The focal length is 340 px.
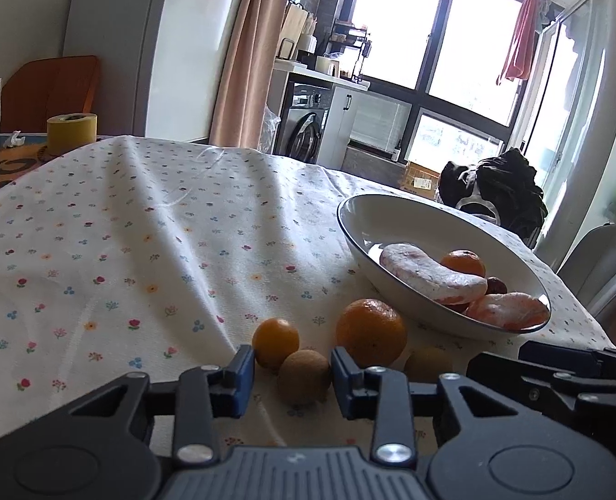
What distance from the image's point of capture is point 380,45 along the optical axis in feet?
8.047

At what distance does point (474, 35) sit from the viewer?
2.035m

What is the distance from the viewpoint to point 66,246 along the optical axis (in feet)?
0.663

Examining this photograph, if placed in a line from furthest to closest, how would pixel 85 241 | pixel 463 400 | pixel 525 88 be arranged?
pixel 525 88
pixel 85 241
pixel 463 400

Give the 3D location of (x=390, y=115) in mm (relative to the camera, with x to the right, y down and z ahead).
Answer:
(701, -1144, 2661)

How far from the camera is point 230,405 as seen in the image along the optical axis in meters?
0.097

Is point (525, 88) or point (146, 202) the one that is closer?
point (146, 202)

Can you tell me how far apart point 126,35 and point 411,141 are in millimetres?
2370

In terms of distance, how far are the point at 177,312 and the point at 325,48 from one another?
9.502 ft

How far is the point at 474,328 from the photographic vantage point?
7.39 inches

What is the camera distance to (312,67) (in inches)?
70.85

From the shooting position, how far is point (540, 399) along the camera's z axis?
9.9 cm

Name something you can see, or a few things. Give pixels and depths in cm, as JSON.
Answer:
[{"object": "table", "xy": [116, 253], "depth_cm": 21.2}, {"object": "larger orange", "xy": [371, 332], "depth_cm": 17.0}, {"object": "small orange fruit", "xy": [275, 343], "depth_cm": 15.9}, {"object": "long peeled pale-pink wedge", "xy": [430, 275], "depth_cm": 22.9}, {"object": "yellow tape roll", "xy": [71, 128], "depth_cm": 36.2}, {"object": "small brown fruit", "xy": [303, 376], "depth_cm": 14.4}]

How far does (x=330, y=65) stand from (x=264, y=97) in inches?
35.16

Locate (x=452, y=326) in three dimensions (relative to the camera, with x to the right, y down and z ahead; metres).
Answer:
(0.092, 0.047, 0.196)

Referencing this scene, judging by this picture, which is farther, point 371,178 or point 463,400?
point 371,178

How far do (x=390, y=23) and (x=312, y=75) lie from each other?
1.395 m

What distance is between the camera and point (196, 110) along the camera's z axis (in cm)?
103.9
